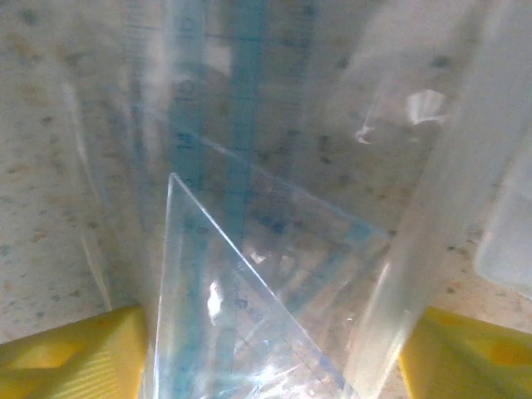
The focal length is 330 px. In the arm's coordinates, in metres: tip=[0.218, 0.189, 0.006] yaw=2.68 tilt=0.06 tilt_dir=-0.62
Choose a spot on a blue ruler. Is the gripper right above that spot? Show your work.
Blue ruler: at (241, 100)
Where the gripper would land: (272, 323)
Error right in the image ~ -0.006 m
Error up in the image ~ 0.062 m
Image right, in the arm's axes = (cos(yaw), sin(yaw)) = (cos(2.68), sin(2.68)) = (-0.895, 0.445)
Image up, in the arm's axes = (-sin(yaw), cos(yaw)) = (-0.445, -0.895)
Move = error right * image right + error up * image up = -0.006 * (-0.895, 0.445) + 0.062 * (-0.445, -0.895) = (-0.022, -0.058) m
Goal = tip + move = (0.218, 0.189) + (-0.022, -0.058) = (0.196, 0.131) m
Distance to move = sqrt((-0.022)**2 + (-0.058)**2) = 0.062 m
Lined up (within 0.02 m)? 0.062 >= 0.02, so no
